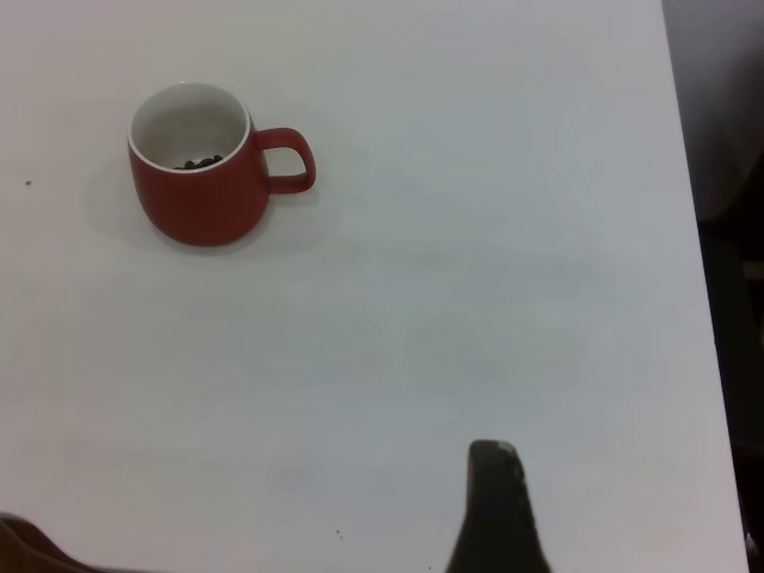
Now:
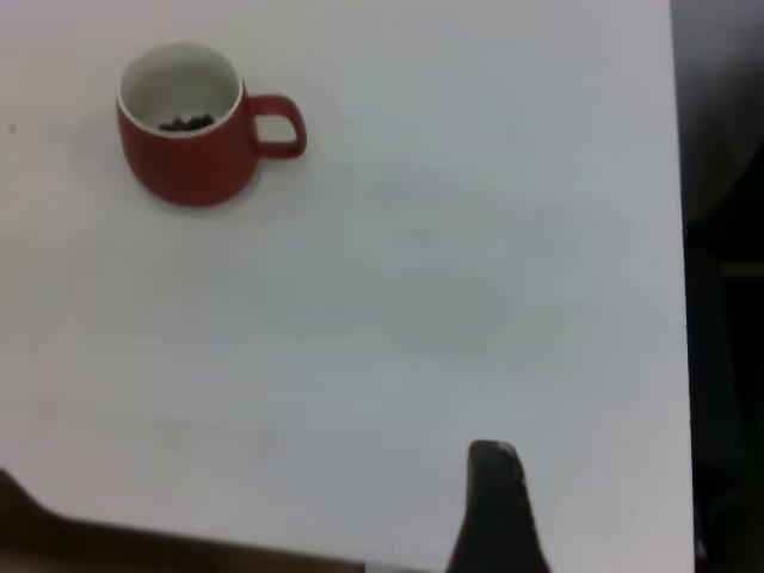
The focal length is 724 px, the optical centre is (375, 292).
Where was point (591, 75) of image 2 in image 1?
[592, 93]
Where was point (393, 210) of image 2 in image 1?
[405, 235]
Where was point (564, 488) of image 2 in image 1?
[603, 504]
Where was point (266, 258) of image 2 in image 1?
[282, 290]
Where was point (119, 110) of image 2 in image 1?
[131, 151]
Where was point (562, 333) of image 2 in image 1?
[587, 345]
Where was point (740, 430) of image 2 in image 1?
out of view
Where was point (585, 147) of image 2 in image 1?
[592, 161]
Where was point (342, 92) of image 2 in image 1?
[347, 126]
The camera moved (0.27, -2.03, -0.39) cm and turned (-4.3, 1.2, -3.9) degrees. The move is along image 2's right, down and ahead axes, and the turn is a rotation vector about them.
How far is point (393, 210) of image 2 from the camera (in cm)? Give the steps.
Match in image 1: (405, 235)
Lens distortion: small
Corrected for the turn = (405, 235) rotated by (4.3, -1.2, 3.9) degrees = (396, 182)
Parallax in y = 182 - 210 = -28 px
Pixels from centre = 182 - 292 = -110 px
Depth = (focal length * move down - pixels from centre * move ahead) / parallax = (724 * (-2.03) - (-110) * (-0.39)) / (-28) = (-1469.72 - 42.9) / (-28) = -1512.62 / (-28) = 54.0 cm
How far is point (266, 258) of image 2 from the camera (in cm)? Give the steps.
Match in image 1: (282, 290)
Lens distortion: small
Corrected for the turn = (282, 290) rotated by (4.3, -1.2, 3.9) degrees = (268, 229)
Parallax in y = 229 - 258 = -29 px
Pixels from centre = 229 - 292 = -63 px
Depth = (focal length * move down - pixels from centre * move ahead) / parallax = (724 * (-2.03) - (-63) * (-0.39)) / (-29) = (-1469.72 - 24.57) / (-29) = -1494.29 / (-29) = 51.5 cm
